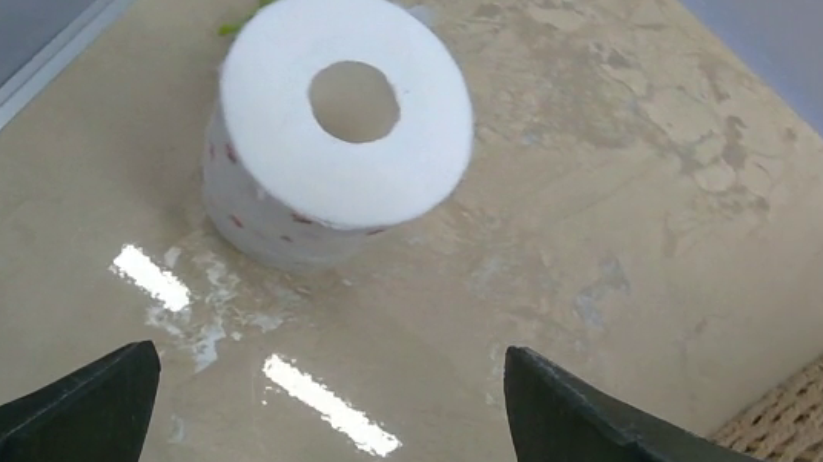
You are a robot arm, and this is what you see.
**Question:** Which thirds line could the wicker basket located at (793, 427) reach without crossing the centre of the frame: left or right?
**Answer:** right

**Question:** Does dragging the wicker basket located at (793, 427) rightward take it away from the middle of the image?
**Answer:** yes

